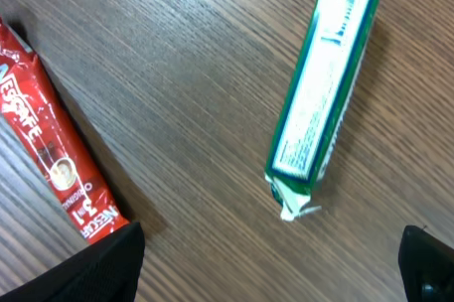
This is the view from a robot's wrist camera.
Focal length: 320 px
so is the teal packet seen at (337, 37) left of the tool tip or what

No

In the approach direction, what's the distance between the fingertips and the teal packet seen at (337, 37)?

0.066 m

